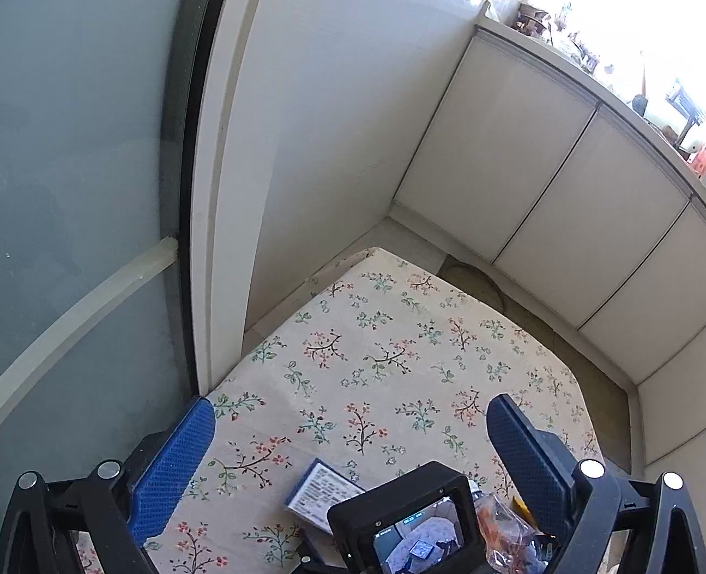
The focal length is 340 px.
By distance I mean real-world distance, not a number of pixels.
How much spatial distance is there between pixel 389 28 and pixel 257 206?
0.413 metres

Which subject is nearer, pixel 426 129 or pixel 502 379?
pixel 502 379

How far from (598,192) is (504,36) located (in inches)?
20.20

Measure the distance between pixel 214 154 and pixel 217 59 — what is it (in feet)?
0.179

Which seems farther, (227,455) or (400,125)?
(400,125)

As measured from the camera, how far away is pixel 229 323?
0.303 m

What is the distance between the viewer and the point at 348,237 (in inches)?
37.43

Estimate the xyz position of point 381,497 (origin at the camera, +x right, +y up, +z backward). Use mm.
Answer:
(16, -117, -161)

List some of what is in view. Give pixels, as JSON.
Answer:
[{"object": "frosted glass door", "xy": [37, 180]}]

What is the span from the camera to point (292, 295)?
30.60 inches

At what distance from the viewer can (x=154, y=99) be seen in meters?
0.118

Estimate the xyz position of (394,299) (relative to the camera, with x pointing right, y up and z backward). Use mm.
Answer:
(62, -18, -497)

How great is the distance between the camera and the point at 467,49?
0.740 metres

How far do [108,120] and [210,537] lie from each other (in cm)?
30.9

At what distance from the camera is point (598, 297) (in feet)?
2.938

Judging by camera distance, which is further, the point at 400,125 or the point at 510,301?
the point at 510,301

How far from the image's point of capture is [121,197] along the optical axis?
13.5cm

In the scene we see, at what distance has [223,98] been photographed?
0.137 meters
